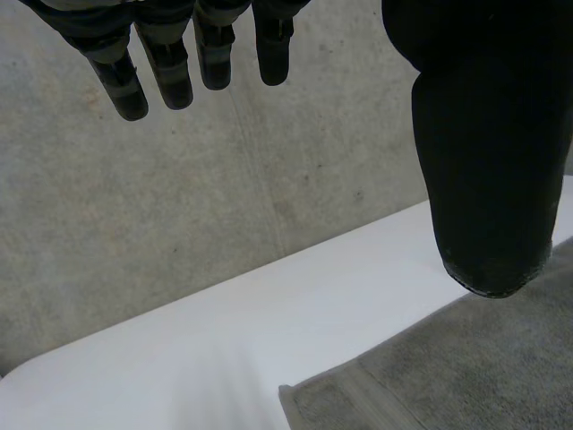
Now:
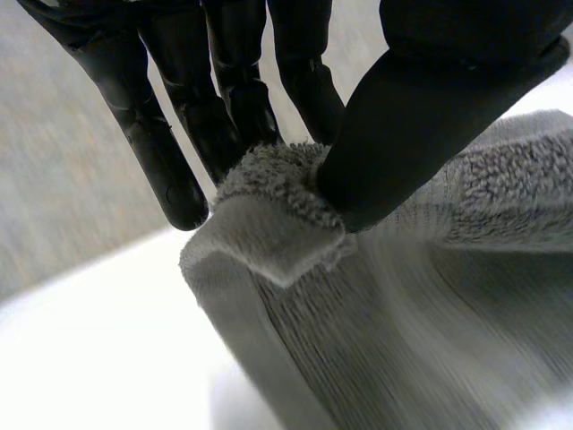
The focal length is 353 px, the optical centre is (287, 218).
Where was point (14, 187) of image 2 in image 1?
[54, 259]
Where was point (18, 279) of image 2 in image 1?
[43, 341]
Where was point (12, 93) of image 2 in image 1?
[67, 180]
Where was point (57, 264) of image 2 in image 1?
[80, 328]
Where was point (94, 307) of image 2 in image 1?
[126, 382]
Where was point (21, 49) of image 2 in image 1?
[80, 145]
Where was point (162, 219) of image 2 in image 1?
hidden
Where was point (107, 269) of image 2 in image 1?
[130, 338]
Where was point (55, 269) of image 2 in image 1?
[78, 332]
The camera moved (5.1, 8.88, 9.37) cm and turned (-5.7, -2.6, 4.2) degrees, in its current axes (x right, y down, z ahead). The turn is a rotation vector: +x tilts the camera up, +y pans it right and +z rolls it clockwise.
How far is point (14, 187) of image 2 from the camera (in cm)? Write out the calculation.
Match in image 1: (54, 259)
Lens distortion: small
With the camera's turn undone = (54, 259) rotated by (5.7, 2.6, -4.2) degrees = (80, 239)
Parallax in x = 80 - 14 = 66 px
Pixels from centre = 80 - 287 = -207 px
Depth = (focal length · move right - pixels from centre · move ahead) / parallax = (353 · 5.1 - (-207) · 9.37) / 66 = (1800.3 - (-1939.59)) / 66 = 3739.89 / 66 = 56.7 cm
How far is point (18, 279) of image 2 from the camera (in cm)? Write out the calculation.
Match in image 1: (43, 341)
Lens distortion: small
With the camera's turn undone = (43, 341) rotated by (5.7, 2.6, -4.2) degrees = (81, 316)
Parallax in x = 81 - 18 = 63 px
Pixels from centre = 81 - 287 = -206 px
Depth = (focal length · move right - pixels from centre · move ahead) / parallax = (353 · 5.1 - (-206) · 9.37) / 63 = (1800.3 - (-1930.22)) / 63 = 3730.52 / 63 = 59.2 cm
